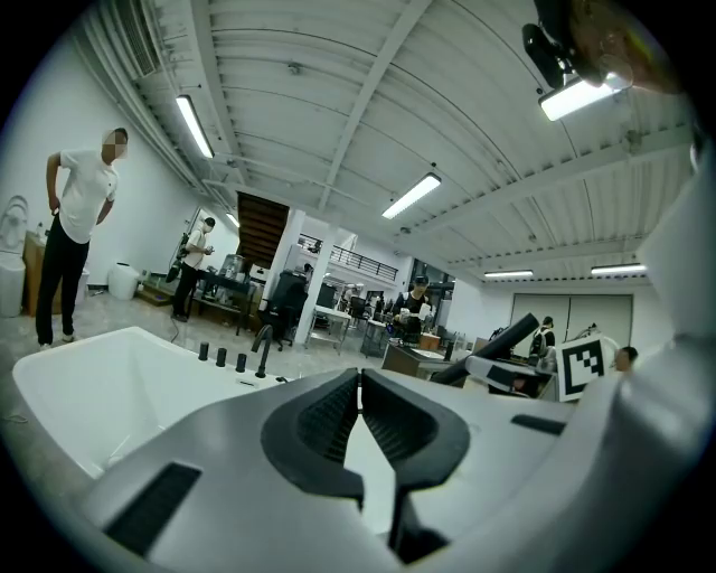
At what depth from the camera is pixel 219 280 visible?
2.369 meters

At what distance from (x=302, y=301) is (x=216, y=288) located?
7.047ft

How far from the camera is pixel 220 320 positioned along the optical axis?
273.6cm

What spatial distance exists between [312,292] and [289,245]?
70.46 inches

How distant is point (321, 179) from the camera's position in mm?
2631

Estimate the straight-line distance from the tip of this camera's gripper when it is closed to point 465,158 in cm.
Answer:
237.4

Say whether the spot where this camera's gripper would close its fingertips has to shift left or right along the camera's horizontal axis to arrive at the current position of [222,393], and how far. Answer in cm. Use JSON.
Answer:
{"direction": "left", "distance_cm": 63.4}

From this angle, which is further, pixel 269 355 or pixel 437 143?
pixel 269 355

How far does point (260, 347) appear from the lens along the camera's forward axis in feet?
7.649

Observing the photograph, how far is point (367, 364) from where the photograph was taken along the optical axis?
312.4 cm

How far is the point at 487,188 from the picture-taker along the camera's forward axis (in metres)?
1.731

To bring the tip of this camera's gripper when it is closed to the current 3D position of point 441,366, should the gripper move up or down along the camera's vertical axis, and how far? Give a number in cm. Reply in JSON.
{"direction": "down", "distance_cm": 65.6}

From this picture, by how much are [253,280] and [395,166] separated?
3.825 meters

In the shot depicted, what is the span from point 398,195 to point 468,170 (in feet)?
3.821

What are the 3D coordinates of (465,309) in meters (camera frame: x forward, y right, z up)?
(5.481, 3.931, -0.815)

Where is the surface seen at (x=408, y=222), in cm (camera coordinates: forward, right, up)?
(329.9, 107.3, 134.4)

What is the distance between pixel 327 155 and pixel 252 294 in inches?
106.47

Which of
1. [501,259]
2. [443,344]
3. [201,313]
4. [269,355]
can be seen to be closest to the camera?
[269,355]

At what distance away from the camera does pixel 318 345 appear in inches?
135.61

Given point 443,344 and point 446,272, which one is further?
point 443,344

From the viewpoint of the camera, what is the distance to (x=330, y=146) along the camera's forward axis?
1.859 metres

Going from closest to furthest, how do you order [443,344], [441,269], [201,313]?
[201,313] < [441,269] < [443,344]

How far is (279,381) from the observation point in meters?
0.752

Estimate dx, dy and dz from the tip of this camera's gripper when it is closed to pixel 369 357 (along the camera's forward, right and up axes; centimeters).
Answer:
(348.7, 27.4, -152.1)

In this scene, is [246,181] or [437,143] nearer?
[437,143]

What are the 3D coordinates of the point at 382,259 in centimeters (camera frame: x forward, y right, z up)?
(620.0, 92.9, 103.8)

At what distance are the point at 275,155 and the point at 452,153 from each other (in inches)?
100.23
